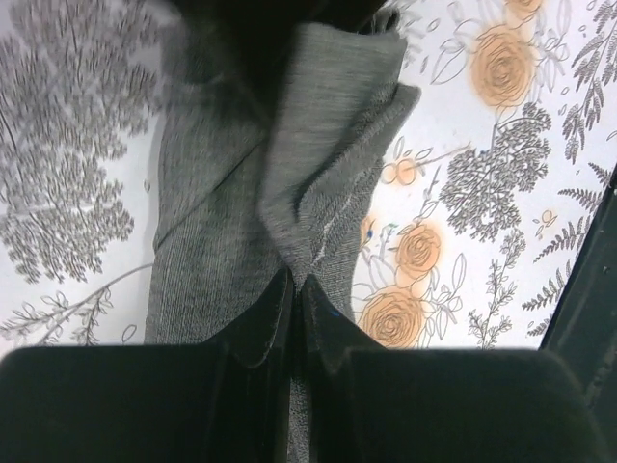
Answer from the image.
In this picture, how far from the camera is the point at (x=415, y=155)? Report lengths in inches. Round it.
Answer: 7 in
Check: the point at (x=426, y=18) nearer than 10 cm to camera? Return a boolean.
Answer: False
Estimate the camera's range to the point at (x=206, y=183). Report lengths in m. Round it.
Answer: 0.15 m
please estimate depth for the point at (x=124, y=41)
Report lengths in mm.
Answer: 143 mm
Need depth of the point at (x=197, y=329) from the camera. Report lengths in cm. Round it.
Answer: 16 cm
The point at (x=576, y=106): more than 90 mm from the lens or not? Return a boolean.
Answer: True
